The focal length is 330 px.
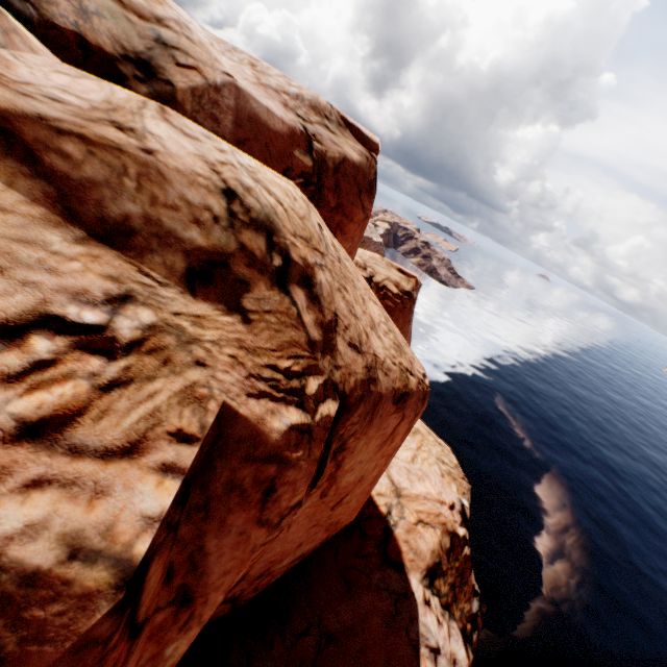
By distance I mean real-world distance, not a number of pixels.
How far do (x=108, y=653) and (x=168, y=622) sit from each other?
48.7 inches

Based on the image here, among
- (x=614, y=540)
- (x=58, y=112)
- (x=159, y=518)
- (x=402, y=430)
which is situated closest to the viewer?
(x=159, y=518)

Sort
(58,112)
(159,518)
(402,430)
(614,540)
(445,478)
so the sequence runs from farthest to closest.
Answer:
(614,540), (445,478), (402,430), (58,112), (159,518)

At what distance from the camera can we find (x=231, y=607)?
32.9ft

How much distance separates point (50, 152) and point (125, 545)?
14.1 feet

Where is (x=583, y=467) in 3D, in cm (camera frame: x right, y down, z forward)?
(4287, 2300, 5728)

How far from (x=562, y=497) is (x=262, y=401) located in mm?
59079

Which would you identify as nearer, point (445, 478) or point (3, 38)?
point (3, 38)

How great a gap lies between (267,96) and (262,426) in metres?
11.2

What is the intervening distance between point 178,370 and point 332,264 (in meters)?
5.74

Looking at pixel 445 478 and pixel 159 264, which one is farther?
pixel 445 478

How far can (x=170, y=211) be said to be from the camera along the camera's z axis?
4672 millimetres

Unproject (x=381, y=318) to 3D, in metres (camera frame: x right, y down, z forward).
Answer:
(1.62, -0.50, 11.14)

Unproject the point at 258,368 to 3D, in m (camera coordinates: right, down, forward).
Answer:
(-1.13, 0.53, 5.05)

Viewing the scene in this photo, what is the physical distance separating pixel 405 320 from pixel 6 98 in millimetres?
29941

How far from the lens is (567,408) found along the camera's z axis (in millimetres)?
76312

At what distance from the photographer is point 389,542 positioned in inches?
566

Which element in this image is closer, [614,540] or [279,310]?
[279,310]

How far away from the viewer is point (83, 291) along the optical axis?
362cm

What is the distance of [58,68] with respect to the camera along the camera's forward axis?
4.80m

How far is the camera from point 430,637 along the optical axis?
1236cm

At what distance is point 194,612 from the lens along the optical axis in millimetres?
4129

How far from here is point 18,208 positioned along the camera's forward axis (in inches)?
139
